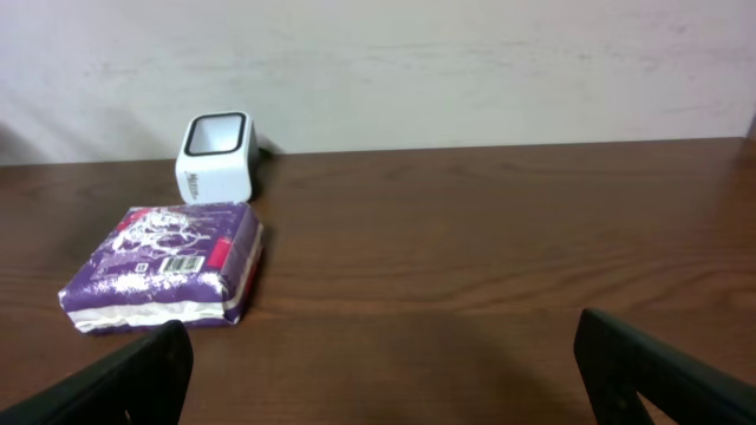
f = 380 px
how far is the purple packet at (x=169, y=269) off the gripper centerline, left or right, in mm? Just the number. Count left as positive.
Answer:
160
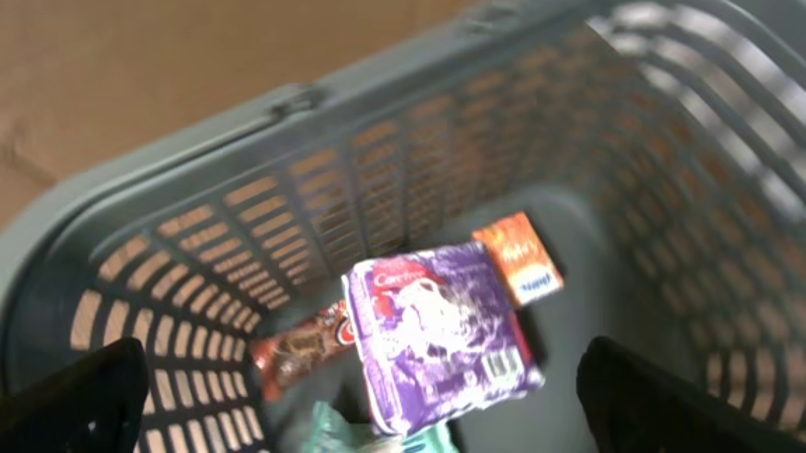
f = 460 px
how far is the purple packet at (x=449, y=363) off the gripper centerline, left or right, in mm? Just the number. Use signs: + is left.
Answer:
-63
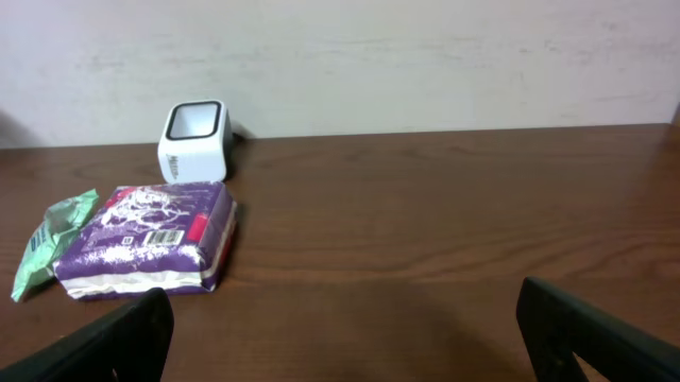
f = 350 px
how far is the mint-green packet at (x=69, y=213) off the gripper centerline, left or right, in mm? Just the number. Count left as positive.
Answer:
289
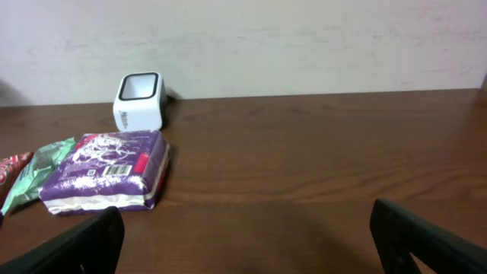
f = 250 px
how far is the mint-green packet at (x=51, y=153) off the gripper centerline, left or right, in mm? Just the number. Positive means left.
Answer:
287
